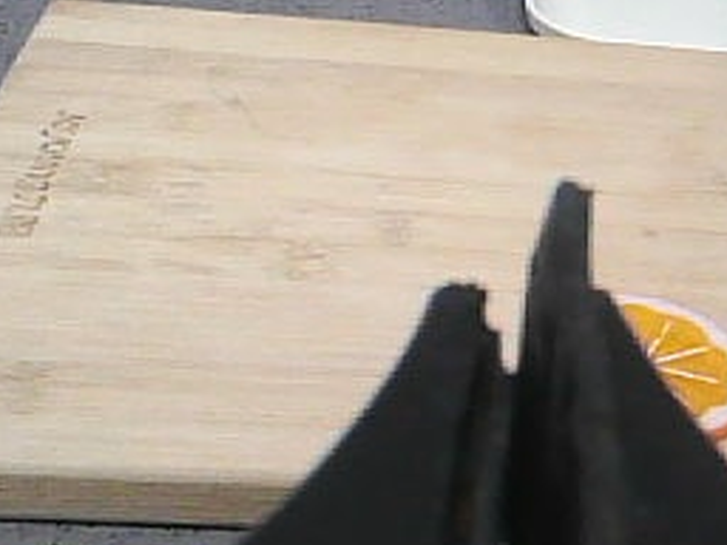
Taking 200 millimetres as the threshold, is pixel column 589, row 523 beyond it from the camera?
no
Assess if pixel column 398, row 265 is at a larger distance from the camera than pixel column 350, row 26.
no
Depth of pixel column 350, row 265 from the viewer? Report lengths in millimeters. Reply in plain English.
It's about 395 millimetres away.
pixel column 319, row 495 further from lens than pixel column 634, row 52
no
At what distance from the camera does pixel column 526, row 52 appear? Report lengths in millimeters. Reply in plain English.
Looks like 511 millimetres.
